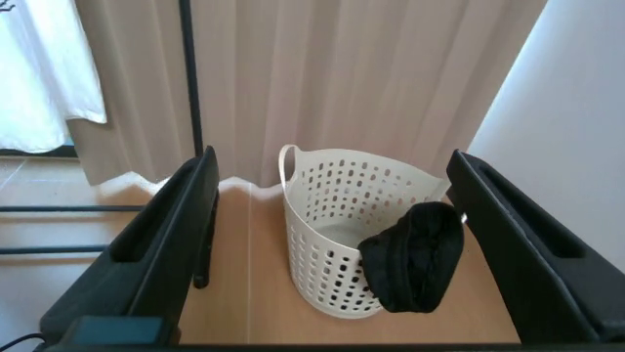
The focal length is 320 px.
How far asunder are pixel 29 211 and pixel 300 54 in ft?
3.195

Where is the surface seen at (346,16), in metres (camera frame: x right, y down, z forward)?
(0.092, -0.436, 0.847)

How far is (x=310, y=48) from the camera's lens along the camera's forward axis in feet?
3.032

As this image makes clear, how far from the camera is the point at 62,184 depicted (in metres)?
1.122

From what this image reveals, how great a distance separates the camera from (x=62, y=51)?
0.757 metres

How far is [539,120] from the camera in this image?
93.3 cm

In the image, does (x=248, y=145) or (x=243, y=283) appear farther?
(x=248, y=145)

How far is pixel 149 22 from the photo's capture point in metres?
0.841

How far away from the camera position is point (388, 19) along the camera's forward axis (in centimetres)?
88.2

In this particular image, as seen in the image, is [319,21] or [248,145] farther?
[248,145]

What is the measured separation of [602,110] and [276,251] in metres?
0.954

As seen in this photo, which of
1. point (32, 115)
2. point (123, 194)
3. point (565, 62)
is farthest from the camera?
point (123, 194)

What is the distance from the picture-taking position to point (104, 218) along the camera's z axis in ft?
3.373

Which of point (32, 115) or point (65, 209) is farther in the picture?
point (65, 209)

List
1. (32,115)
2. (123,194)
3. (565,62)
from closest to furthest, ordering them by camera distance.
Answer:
(32,115)
(565,62)
(123,194)

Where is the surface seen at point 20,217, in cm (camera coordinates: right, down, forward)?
(-92.3, 12.3, 98.8)

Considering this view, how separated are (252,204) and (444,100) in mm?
776

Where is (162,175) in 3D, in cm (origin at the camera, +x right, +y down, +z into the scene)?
(-53.6, -1.1, 113.3)

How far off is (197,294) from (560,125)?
3.636 feet

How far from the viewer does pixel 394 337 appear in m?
0.850

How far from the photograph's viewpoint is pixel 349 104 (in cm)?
104.5

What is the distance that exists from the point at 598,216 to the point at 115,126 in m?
1.357

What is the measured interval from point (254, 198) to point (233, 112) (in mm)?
335
